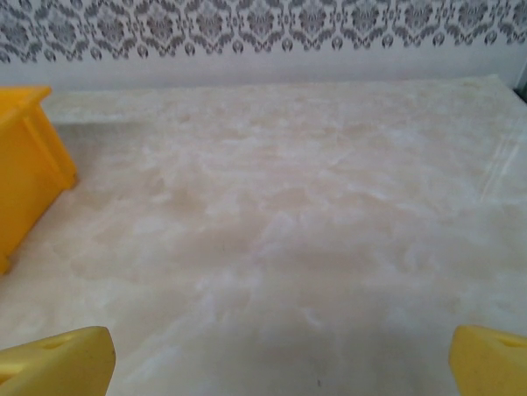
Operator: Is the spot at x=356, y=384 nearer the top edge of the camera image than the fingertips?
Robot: no
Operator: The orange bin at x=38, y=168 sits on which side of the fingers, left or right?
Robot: left
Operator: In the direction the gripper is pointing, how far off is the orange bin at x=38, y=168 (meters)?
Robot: 0.183
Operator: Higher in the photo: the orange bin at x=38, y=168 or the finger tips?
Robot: the orange bin at x=38, y=168
